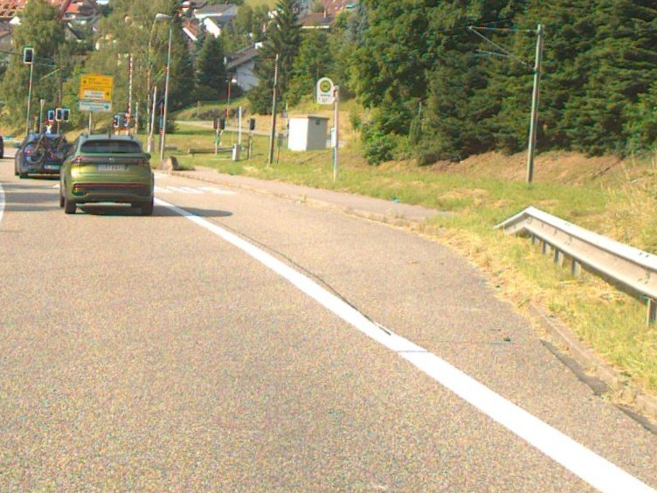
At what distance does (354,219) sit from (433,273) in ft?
34.3

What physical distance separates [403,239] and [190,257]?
5430 mm

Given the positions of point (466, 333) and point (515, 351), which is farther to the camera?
point (466, 333)

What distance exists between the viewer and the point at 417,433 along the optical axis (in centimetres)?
765

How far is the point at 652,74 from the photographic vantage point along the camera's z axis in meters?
66.8

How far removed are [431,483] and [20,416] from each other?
2.53 meters

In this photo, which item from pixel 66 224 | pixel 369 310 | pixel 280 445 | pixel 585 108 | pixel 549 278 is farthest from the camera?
pixel 585 108

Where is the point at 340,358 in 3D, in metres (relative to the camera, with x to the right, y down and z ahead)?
(0.07, 0.75, 10.12)

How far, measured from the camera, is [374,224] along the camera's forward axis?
85.5 feet

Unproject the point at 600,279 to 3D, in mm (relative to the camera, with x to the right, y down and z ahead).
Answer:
(2640, 296, 14189)

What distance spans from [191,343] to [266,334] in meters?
0.71

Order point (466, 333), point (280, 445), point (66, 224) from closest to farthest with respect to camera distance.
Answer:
point (280, 445), point (466, 333), point (66, 224)

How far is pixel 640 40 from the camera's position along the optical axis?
6685 centimetres

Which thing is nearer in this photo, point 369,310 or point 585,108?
point 369,310

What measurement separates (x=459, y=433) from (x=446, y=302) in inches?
249

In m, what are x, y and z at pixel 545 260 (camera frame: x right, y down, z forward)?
(2.46, 0.13, 16.48)

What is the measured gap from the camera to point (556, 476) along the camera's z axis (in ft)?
22.3

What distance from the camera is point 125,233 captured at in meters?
22.0

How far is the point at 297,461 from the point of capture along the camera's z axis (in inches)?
273

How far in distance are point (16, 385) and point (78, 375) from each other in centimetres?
48

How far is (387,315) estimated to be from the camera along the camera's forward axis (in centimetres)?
1271

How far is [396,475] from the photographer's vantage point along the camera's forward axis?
6.62 m
